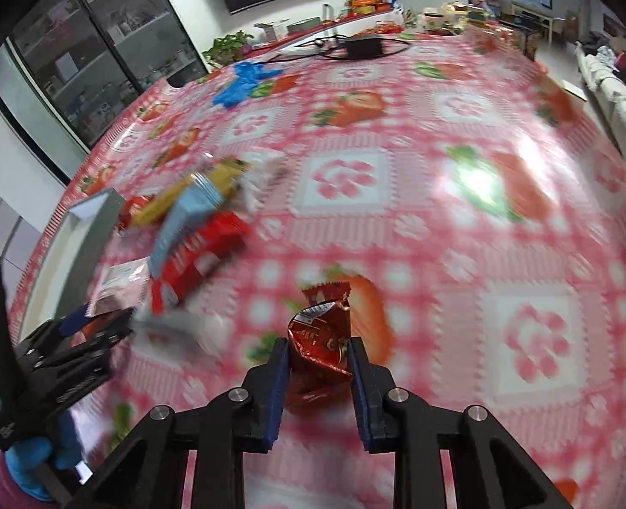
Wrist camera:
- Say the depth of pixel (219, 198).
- Approx. 0.176 m.
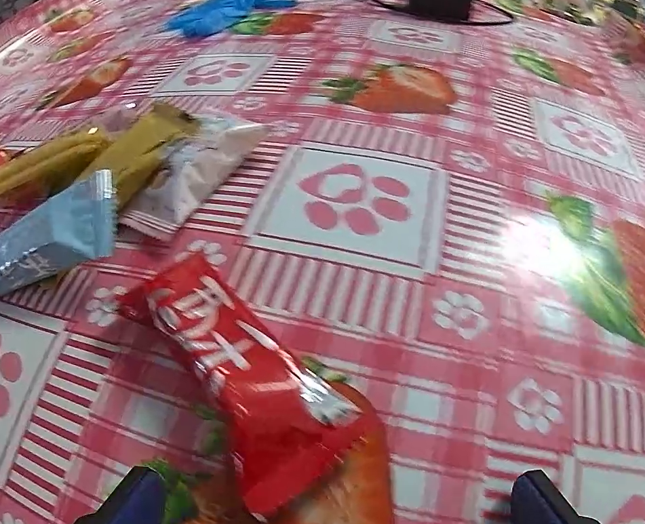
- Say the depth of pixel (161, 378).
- Approx. 0.121 m.
